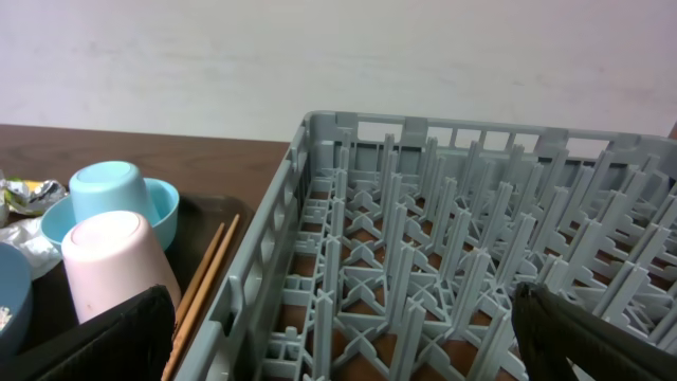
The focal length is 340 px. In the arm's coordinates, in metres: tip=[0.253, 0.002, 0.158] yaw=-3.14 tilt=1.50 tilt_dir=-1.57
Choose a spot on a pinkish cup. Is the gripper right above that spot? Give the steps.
Pinkish cup: pixel (116, 264)
Going straight down, the gripper lands: below the image
Gap right in the image ≈ -0.150 m
Gap up in the image ≈ 0.113 m
Image right, in the arm's axes = (cos(yaw), sin(yaw)) = (cos(-3.14), sin(-3.14)) = (-1.000, -0.002)
Image up, in the arm's axes = (-sin(yaw), cos(yaw)) = (0.002, -1.000)
Move = gap right × image right + gap up × image up = -0.150 × (-1.000, -0.002) + 0.113 × (0.002, -1.000) = (0.150, -0.113) m
Goal = tip + move = (0.253, 0.002) + (0.150, -0.113) = (0.403, -0.111) m
Distance to move = √(0.150² + (-0.113)²) = 0.188 m
Lined up (within 0.02 m)? 0.188 ≥ 0.02, so no
